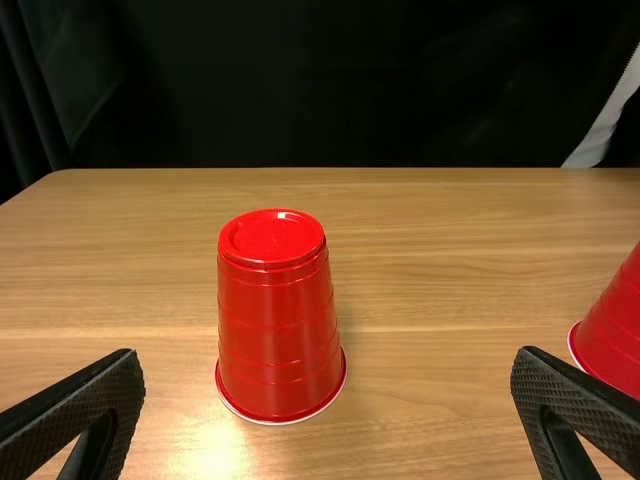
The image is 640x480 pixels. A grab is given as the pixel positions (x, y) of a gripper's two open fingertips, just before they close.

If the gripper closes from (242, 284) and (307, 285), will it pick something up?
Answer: No

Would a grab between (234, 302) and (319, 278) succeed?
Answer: No

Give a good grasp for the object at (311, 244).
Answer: [[215, 317], [331, 253]]

